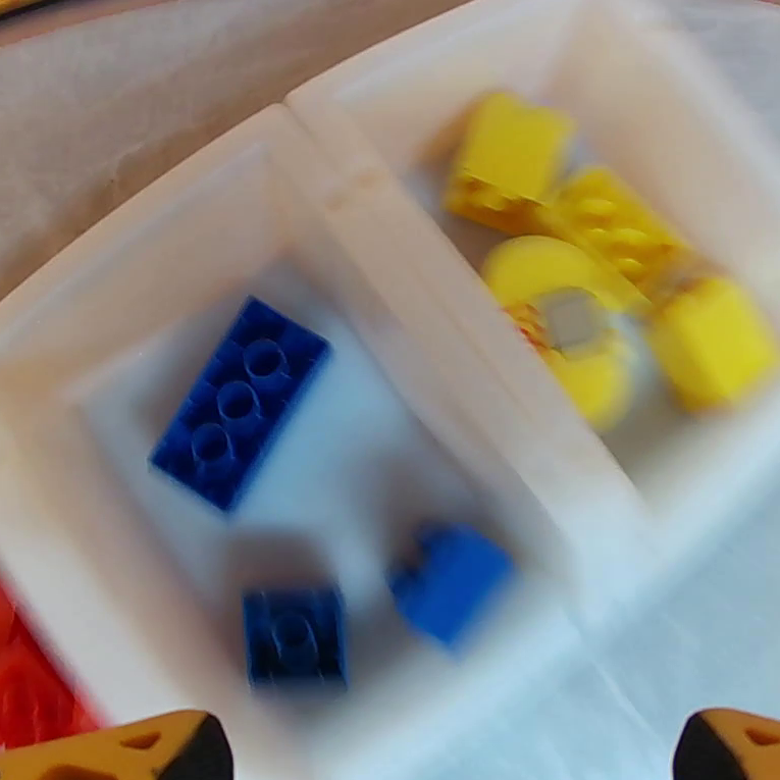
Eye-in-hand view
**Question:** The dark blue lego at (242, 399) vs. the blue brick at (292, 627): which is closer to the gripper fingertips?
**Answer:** blue brick

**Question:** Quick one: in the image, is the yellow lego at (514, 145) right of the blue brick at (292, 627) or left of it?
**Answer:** right

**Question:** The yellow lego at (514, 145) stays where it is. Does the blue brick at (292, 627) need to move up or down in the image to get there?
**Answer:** up

